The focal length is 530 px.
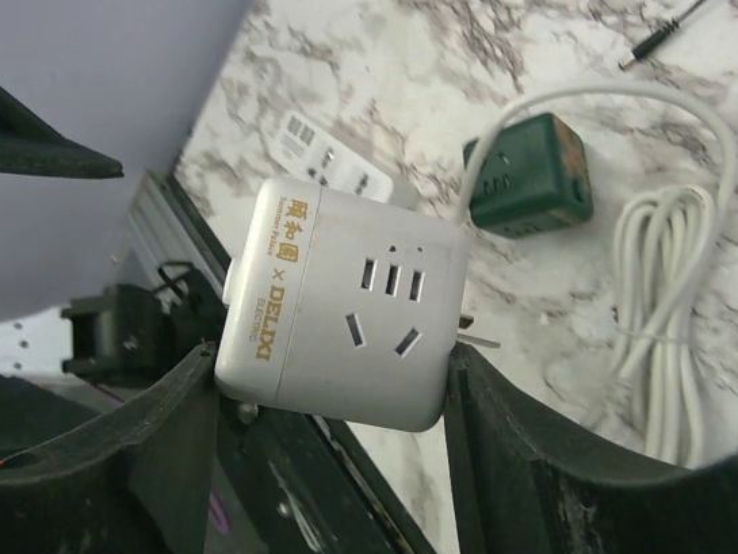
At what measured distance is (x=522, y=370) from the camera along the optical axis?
13.66 inches

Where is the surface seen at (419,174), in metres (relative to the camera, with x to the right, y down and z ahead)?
(0.039, -0.081, 0.419)

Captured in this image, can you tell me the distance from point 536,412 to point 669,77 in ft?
0.968

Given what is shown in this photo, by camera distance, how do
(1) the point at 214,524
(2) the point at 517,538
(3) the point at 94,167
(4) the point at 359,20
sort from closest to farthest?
(2) the point at 517,538, (1) the point at 214,524, (3) the point at 94,167, (4) the point at 359,20

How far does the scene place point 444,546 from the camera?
1.210 feet

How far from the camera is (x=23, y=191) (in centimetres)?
64.1

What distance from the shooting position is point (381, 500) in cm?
41.5

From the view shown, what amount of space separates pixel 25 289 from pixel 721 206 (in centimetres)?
79.4

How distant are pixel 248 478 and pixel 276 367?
0.437 m

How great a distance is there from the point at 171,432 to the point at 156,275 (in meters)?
0.628

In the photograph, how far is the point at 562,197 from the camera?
0.288 m

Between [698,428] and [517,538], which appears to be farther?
[698,428]

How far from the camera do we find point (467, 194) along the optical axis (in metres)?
0.306

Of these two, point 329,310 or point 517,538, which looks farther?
point 329,310

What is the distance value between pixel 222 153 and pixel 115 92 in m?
0.158

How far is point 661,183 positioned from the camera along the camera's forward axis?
304 mm

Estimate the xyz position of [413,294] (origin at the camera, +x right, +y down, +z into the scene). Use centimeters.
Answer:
(1.1, 0.4, 13.1)

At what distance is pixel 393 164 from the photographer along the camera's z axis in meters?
0.438

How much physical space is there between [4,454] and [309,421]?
0.314 m

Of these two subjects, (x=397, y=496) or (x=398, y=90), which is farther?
(x=398, y=90)

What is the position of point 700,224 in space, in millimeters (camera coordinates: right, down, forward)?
(170, -27, 270)

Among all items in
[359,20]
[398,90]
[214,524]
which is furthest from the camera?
[359,20]

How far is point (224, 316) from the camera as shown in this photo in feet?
1.863
